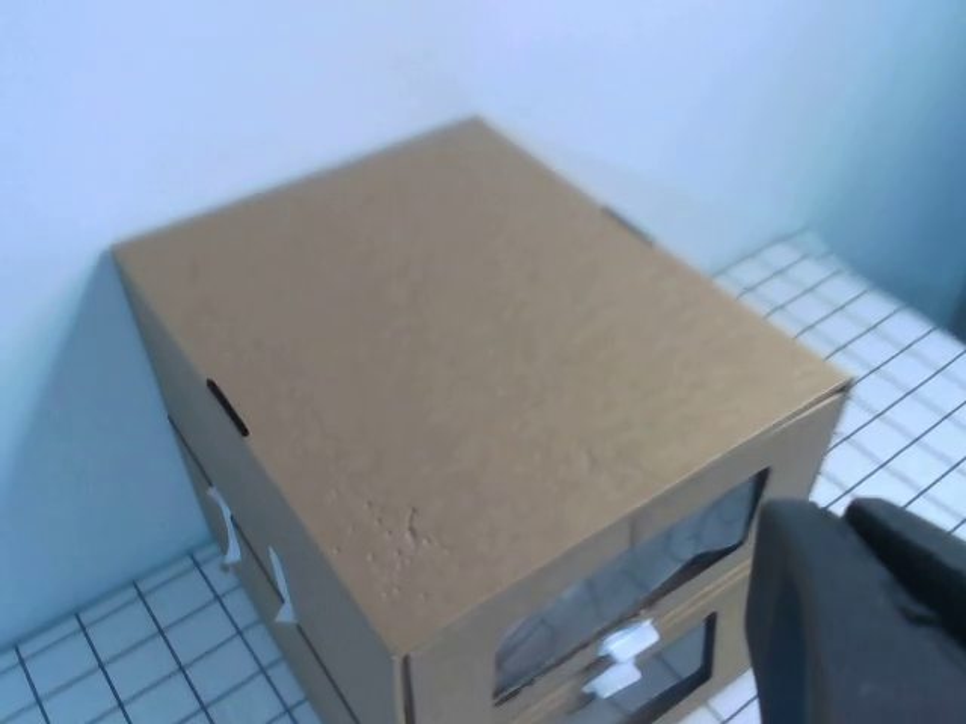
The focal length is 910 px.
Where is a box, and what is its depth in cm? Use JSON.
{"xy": [447, 388], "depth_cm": 50.2}
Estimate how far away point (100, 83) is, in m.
0.52
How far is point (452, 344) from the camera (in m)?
0.53
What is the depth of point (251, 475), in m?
0.49
